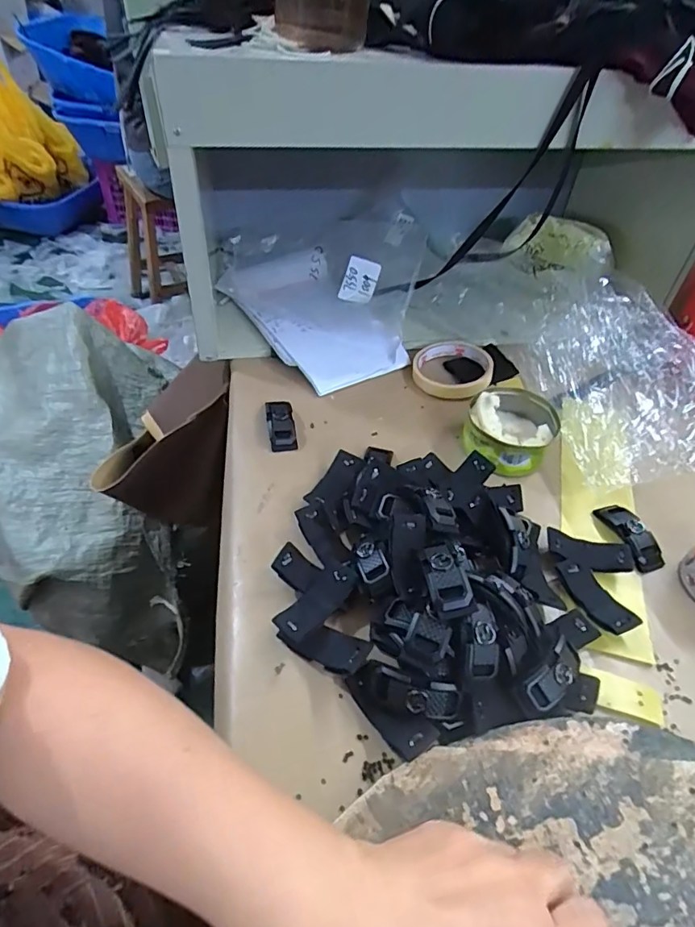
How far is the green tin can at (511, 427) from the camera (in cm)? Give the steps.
Edges: (463, 431), (560, 431)
Actual size ≈ 9.3 cm
Size in the image = 560 − 463 = 97 px
Focal length ≈ 520 px
Distance = focal length × actual size ÷ size in the image = 520 × 9.3 ÷ 97 = 49.9 cm
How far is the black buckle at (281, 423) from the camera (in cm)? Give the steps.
Edges: (277, 401), (285, 452)
Actual size ≈ 4.9 cm
Size in the image = √((285 − 277)² + (452 − 401)²) = 52 px
Distance = focal length × actual size ÷ size in the image = 520 × 4.9 ÷ 52 = 49.0 cm
